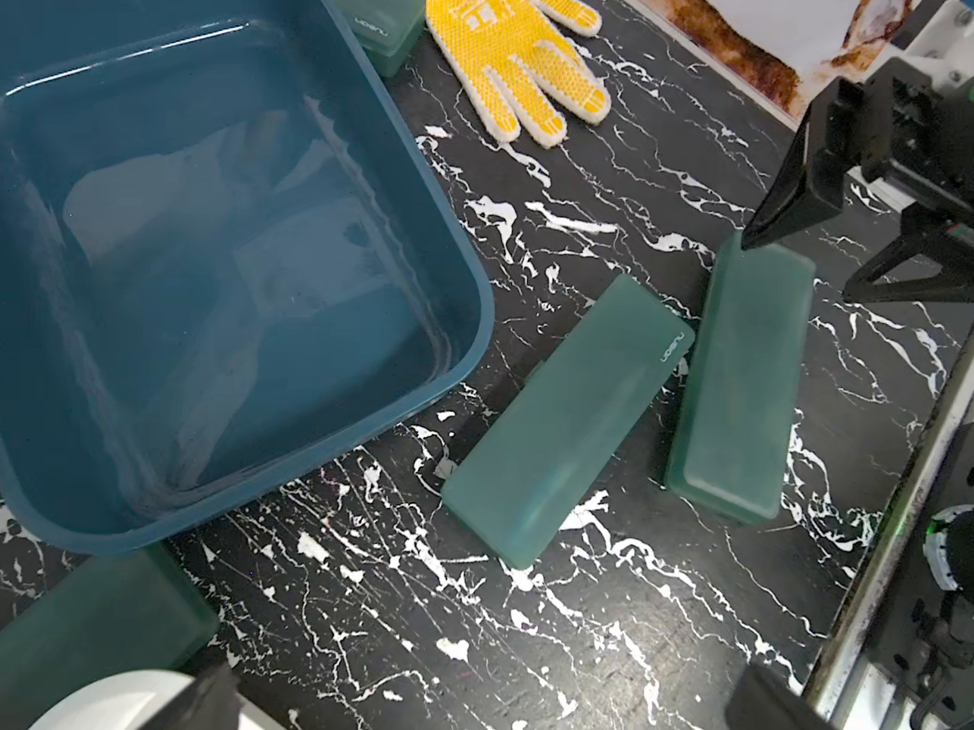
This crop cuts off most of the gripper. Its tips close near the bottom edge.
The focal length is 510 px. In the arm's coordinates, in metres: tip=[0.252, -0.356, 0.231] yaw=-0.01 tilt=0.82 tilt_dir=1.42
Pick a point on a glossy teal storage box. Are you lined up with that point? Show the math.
Glossy teal storage box: at (171, 279)
Spot straight below the gripper: (433, 630)
Offset right in the picture ≈ -0.179 m
Offset up in the picture ≈ 0.202 m
Picture right, in the arm's axes = (cos(yaw), sin(yaw)) = (cos(-0.01), sin(-0.01)) = (1.000, -0.010)
Picture up, in the arm's axes = (-sin(yaw), cos(yaw)) = (0.010, 1.000)
Move = offset right × picture right + offset up × picture up = -0.179 × (1.000, -0.010) + 0.202 × (0.010, 1.000) = (-0.177, 0.204) m
Target = tip + move = (0.252, -0.356) + (-0.177, 0.204) = (0.075, -0.152) m
Distance to move = √((-0.177)² + 0.204²) = 0.270 m
Lined up (within 0.02 m)? 0.270 ≥ 0.02, so no
